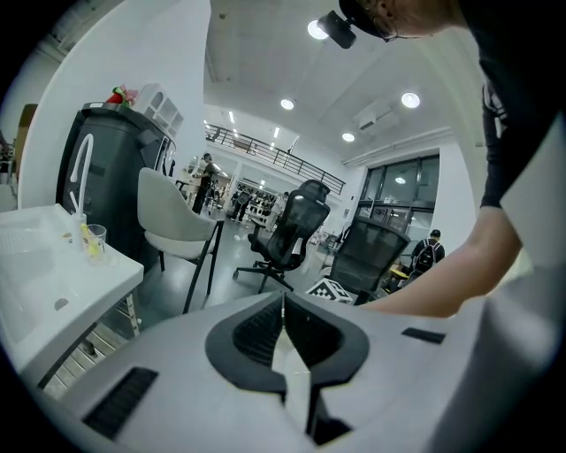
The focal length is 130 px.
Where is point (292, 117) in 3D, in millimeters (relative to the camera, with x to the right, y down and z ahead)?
(442, -5110, 5149)

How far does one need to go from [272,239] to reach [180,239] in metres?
0.738

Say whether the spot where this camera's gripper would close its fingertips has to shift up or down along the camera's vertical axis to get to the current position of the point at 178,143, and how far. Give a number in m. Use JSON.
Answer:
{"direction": "up", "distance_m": 1.789}

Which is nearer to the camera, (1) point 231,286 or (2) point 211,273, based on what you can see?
(2) point 211,273

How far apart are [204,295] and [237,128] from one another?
8.186 metres

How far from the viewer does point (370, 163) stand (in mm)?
5094

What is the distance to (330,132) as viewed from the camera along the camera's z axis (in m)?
5.576

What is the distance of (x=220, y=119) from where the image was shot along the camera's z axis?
18.496 feet

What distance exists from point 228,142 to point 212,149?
2.569 feet

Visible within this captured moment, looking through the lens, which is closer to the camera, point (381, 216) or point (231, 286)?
point (231, 286)

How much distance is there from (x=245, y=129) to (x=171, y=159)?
7.307 metres

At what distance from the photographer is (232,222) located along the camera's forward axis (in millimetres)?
4103

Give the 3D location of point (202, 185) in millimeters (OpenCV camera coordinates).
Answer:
(-2108, -1111, 3141)

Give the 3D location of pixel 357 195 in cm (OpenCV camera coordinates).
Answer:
(352.8, -147.7, 571.8)

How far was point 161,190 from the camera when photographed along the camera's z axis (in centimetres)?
40.5

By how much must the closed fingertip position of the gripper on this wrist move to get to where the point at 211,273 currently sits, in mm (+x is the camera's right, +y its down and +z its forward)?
(-520, 284, 761)

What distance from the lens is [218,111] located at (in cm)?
524.0

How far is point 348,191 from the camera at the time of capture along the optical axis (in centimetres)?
630.7

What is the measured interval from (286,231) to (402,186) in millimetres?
5313

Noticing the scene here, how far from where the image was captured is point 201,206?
11.120 feet

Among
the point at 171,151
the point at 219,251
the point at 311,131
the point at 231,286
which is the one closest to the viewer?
the point at 171,151

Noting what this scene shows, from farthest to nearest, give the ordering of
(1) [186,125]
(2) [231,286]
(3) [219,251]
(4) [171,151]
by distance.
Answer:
(1) [186,125] → (3) [219,251] → (2) [231,286] → (4) [171,151]

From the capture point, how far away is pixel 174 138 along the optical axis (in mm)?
1863

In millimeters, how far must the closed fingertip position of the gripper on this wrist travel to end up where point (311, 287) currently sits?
211

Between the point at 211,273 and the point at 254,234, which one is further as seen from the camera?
the point at 254,234

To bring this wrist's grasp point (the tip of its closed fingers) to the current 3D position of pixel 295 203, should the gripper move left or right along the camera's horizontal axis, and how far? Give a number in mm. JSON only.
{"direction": "right", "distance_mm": 98}

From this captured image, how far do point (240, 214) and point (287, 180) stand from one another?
2863 millimetres
